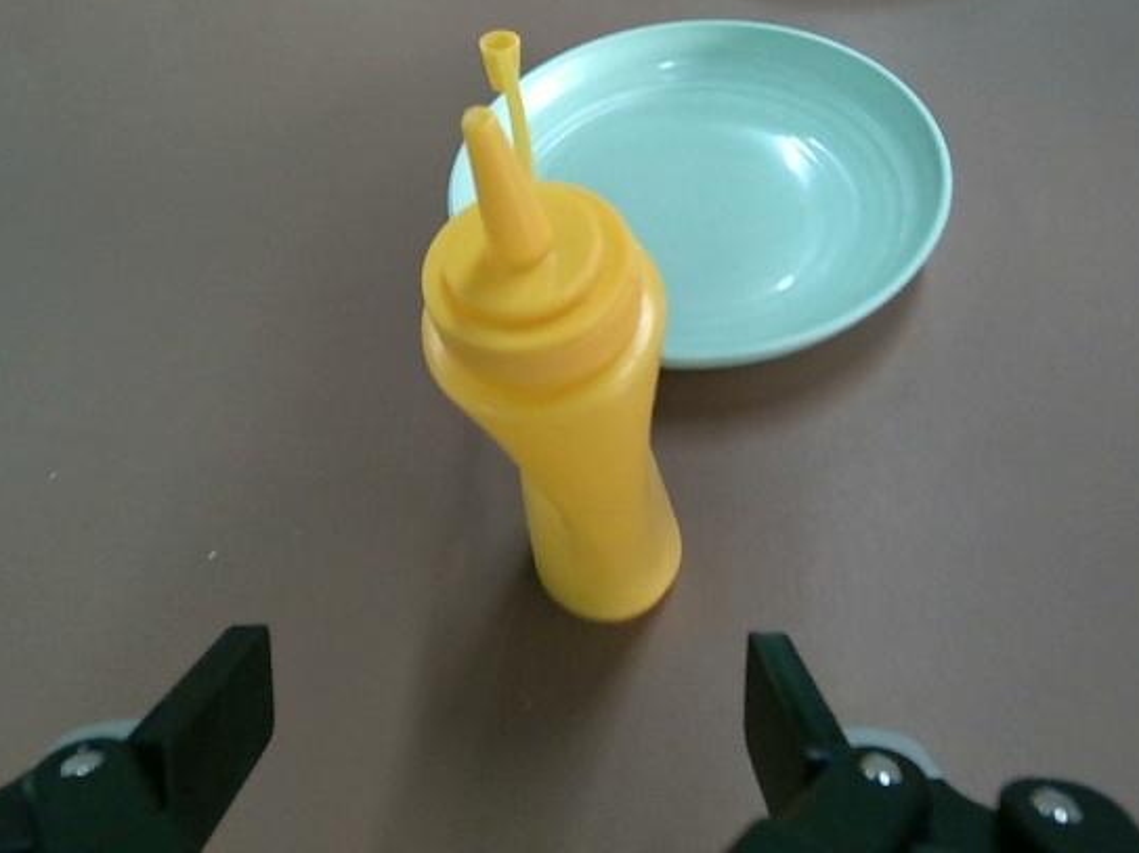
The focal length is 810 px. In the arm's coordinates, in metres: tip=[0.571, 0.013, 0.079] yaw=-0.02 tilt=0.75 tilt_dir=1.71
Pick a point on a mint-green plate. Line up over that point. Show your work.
Mint-green plate: at (766, 160)
Spot straight below the gripper: (574, 731)
Offset right in the image ~ 0.090 m
Offset up in the image ~ 0.225 m
Image right, in the arm's axes = (cos(yaw), sin(yaw)) = (cos(-0.02), sin(-0.02)) = (1.000, -0.020)
Image up, in the arm's axes = (-sin(yaw), cos(yaw)) = (0.020, 1.000)
Move = offset right * image right + offset up * image up = 0.090 * (1.000, -0.020) + 0.225 * (0.020, 1.000) = (0.095, 0.223) m
New position = tip + move = (0.571, 0.013) + (0.095, 0.223) = (0.666, 0.236) m
Length of the move = sqrt(0.095**2 + 0.223**2) = 0.242 m
Lined up before the move (within 0.02 m)? 0.242 >= 0.02, so no
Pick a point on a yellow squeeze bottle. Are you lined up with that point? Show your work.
Yellow squeeze bottle: at (544, 327)
Spot straight below the gripper: (574, 731)
Offset right in the image ~ 0.015 m (measured parallel to the ground, though from here the point appears left of the landing spot)
Offset up in the image ~ 0.037 m
Image right, in the arm's axes = (cos(yaw), sin(yaw)) = (cos(-0.02), sin(-0.02)) = (1.000, -0.020)
Image up, in the arm's axes = (-sin(yaw), cos(yaw)) = (0.020, 1.000)
Move = offset right * image right + offset up * image up = 0.015 * (1.000, -0.020) + 0.037 * (0.020, 1.000) = (0.016, 0.037) m
New position = tip + move = (0.571, 0.013) + (0.016, 0.037) = (0.587, 0.050) m
Length of the move = sqrt(0.016**2 + 0.037**2) = 0.040 m
Lined up (within 0.02 m)? 0.040 >= 0.02, so no
